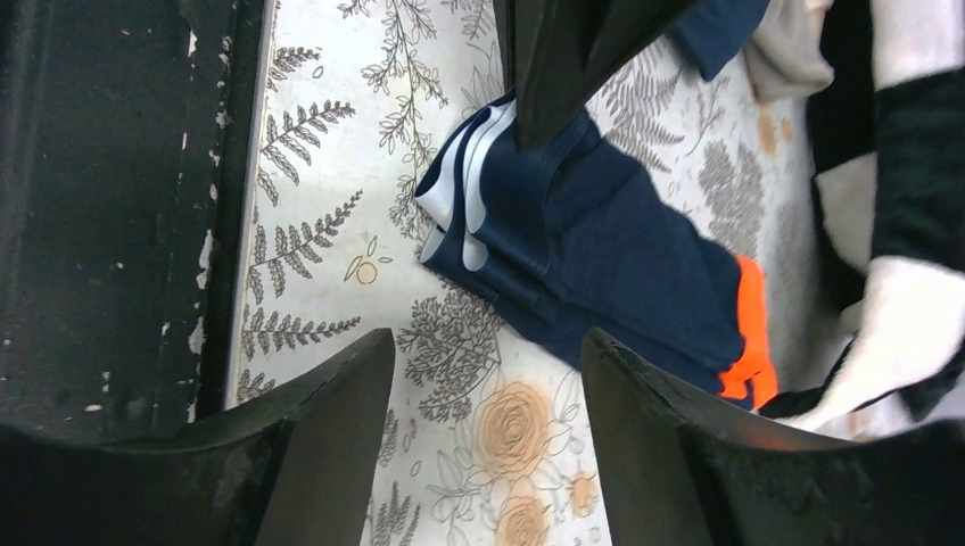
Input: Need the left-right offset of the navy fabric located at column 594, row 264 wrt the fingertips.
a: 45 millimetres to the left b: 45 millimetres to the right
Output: b
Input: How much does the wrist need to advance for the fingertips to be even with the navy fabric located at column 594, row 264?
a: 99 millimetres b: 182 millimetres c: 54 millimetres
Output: c
